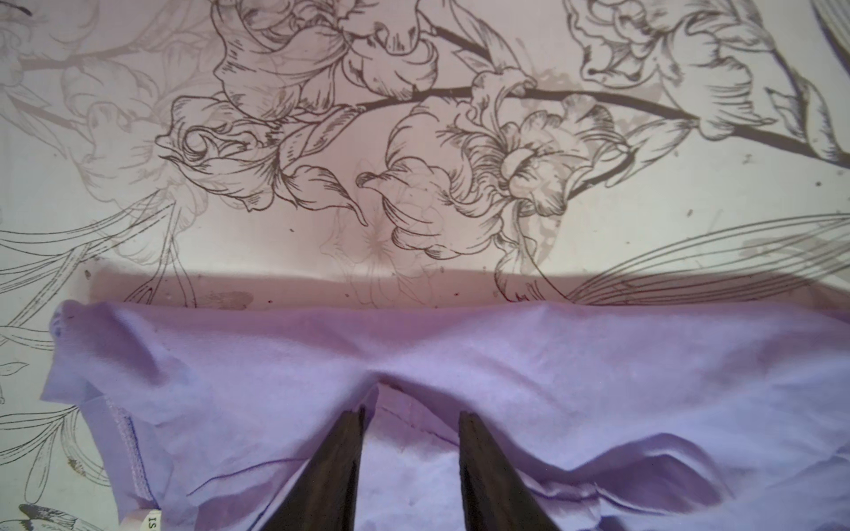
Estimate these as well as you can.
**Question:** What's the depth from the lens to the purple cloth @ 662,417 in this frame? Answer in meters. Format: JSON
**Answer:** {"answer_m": 0.132}

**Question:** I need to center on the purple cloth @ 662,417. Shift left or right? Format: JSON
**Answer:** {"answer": "right"}

